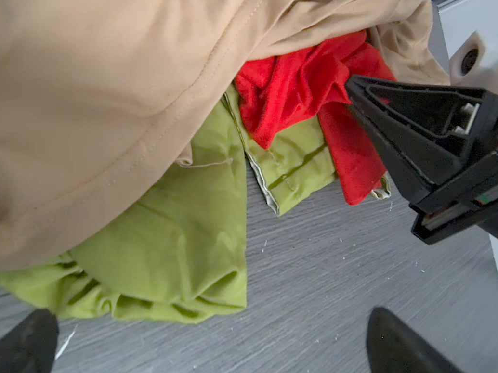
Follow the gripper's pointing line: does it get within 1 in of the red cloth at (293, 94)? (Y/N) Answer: N
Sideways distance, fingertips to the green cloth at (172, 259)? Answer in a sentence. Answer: My estimate is 0.5 in left.
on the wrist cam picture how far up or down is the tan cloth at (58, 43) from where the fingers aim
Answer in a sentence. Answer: Offset is 2.6 in up.
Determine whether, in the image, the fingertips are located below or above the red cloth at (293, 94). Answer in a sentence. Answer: The fingertips appear below the red cloth at (293, 94) in the image.
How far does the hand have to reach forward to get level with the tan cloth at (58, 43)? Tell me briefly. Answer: 2.2 in.
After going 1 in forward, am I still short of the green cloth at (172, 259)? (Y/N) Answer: Y
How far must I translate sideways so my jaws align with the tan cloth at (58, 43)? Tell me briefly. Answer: 2.0 in left, more or less.
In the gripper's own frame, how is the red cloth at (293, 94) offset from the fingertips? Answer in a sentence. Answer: Go 2.4 in right, 0.9 in up and 5.6 in forward.
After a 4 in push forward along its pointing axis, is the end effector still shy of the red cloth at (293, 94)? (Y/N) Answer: Y
